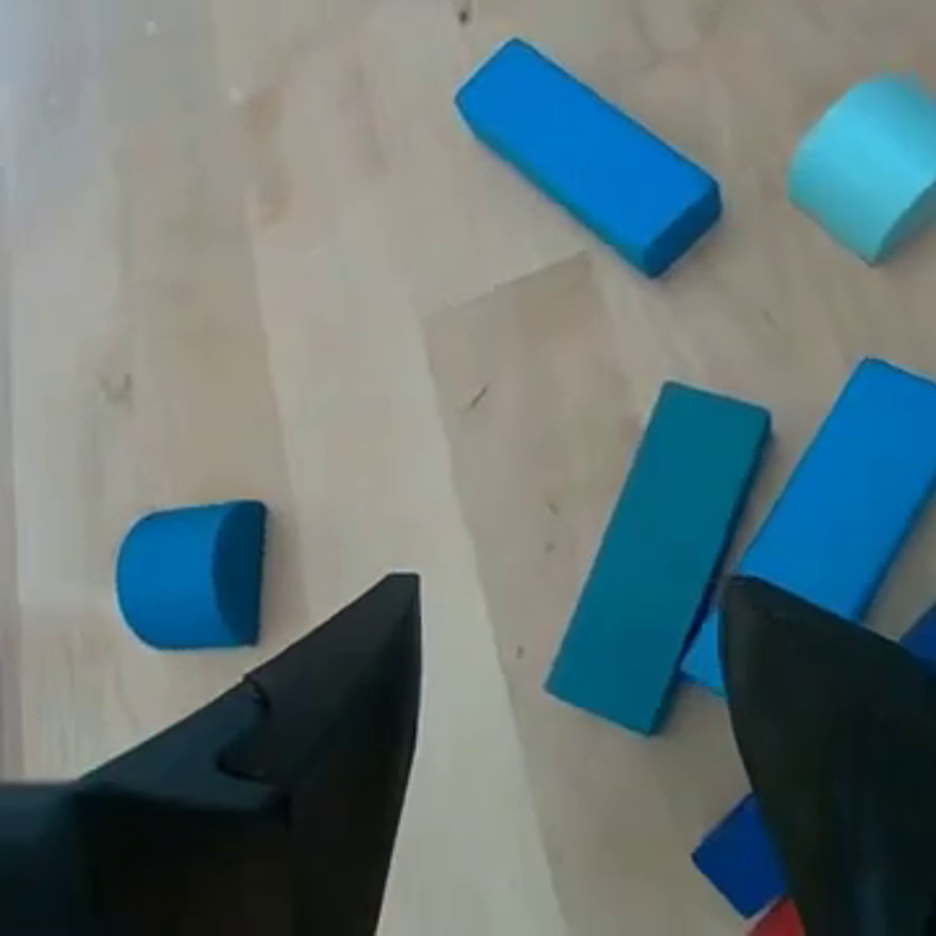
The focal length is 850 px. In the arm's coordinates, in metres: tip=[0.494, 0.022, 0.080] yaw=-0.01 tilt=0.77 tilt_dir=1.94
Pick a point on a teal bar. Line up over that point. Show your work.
Teal bar: pixel (659, 552)
Spot straight below the gripper: (665, 682)
Offset right in the picture ≈ 0.001 m
Offset up in the picture ≈ 0.026 m
Picture right, in the arm's axes = (cos(yaw), sin(yaw)) = (cos(-0.01), sin(-0.01)) = (1.000, -0.010)
Picture up, in the arm's axes = (-sin(yaw), cos(yaw)) = (0.010, 1.000)
Move = offset right × picture right + offset up × picture up = 0.001 × (1.000, -0.010) + 0.026 × (0.010, 1.000) = (0.001, 0.026) m
Goal = tip + move = (0.494, 0.022) + (0.001, 0.026) = (0.495, 0.048) m
Length of the move = √(0.001² + 0.026²) = 0.026 m
Lined up before moving (within 0.02 m)? 0.026 ≥ 0.02, so no
